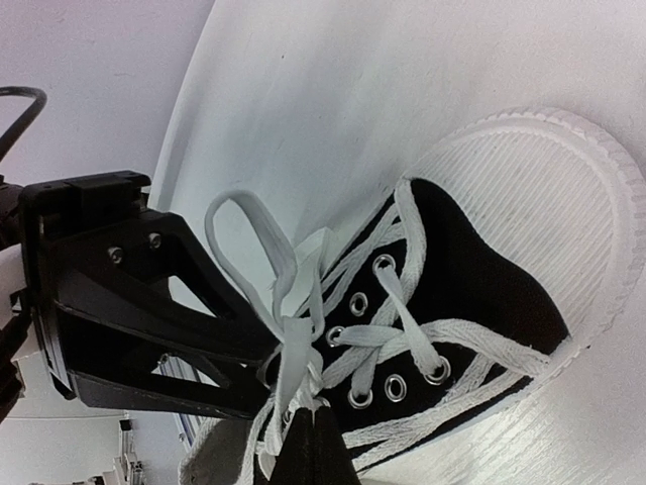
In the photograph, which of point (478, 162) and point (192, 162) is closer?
point (478, 162)

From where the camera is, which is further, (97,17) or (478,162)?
(97,17)

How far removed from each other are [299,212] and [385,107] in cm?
9.0

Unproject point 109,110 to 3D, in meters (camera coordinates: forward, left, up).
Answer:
(0.506, 0.360, 0.231)

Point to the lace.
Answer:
(292, 349)

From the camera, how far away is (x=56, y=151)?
49.3 cm

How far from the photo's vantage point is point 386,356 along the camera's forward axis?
0.104 metres

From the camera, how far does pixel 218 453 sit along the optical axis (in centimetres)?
15.3

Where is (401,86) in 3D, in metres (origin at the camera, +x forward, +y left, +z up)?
(0.170, -0.046, 0.084)

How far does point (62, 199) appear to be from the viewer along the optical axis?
0.109 metres

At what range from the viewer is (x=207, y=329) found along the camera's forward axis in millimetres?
104

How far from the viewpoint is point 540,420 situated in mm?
101

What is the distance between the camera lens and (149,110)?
1.785ft

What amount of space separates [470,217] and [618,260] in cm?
4.5

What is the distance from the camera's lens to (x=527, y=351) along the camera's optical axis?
0.075 metres

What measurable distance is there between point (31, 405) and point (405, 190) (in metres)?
1.897

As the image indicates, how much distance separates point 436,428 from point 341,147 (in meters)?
0.162

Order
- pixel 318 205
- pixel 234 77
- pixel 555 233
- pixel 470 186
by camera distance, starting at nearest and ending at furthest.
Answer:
pixel 555 233 → pixel 470 186 → pixel 318 205 → pixel 234 77
